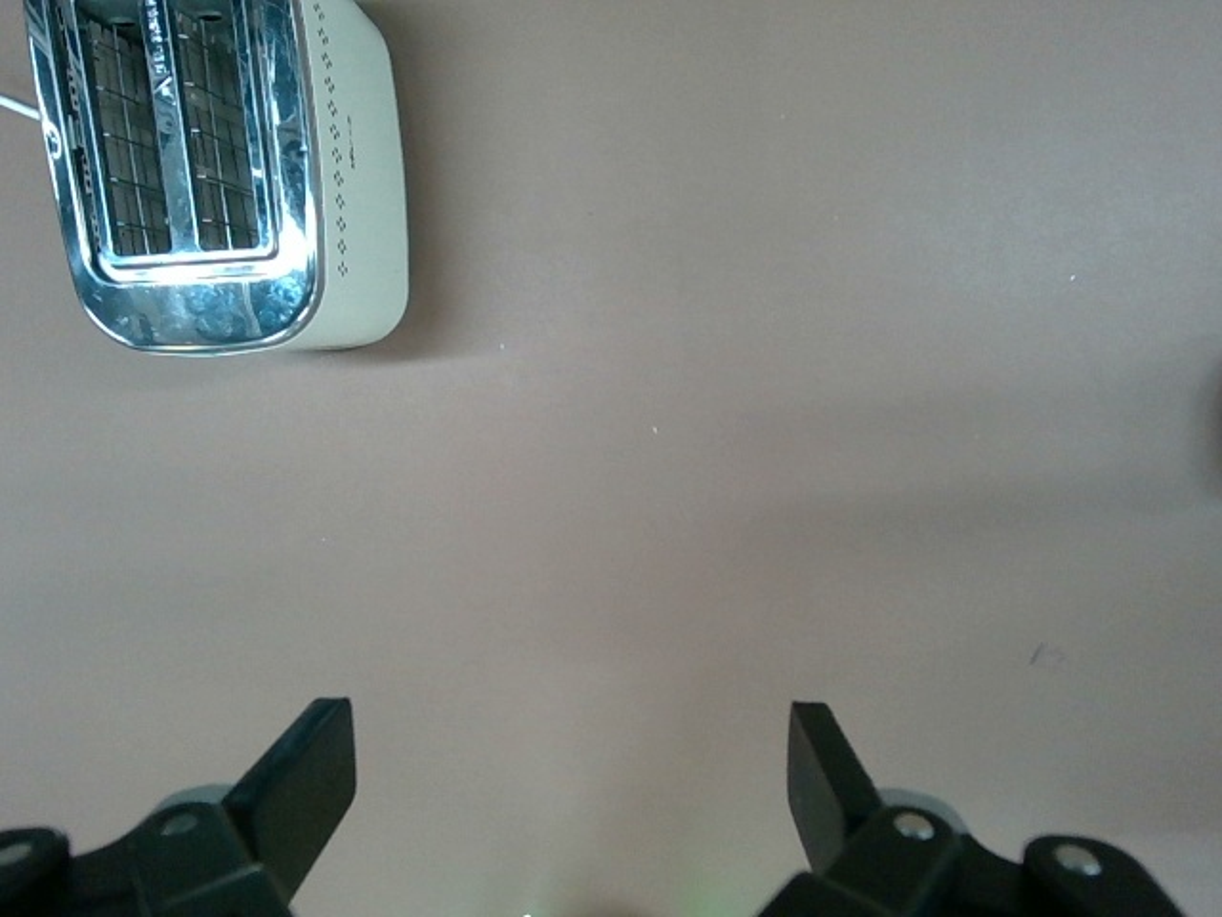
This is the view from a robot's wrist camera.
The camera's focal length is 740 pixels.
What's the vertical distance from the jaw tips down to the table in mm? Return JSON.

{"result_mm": 446}

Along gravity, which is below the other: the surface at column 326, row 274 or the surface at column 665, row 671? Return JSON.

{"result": "surface at column 665, row 671"}

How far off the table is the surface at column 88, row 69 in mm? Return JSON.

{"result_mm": 156}

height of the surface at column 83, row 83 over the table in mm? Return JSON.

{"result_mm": 160}

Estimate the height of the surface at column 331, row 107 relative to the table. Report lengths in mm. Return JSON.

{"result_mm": 142}

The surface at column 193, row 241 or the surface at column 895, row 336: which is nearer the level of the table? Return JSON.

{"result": "surface at column 895, row 336"}

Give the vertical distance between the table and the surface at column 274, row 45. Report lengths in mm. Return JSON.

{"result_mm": 171}

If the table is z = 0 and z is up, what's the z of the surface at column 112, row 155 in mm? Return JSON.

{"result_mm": 157}

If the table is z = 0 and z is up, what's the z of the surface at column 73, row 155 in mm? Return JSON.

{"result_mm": 166}

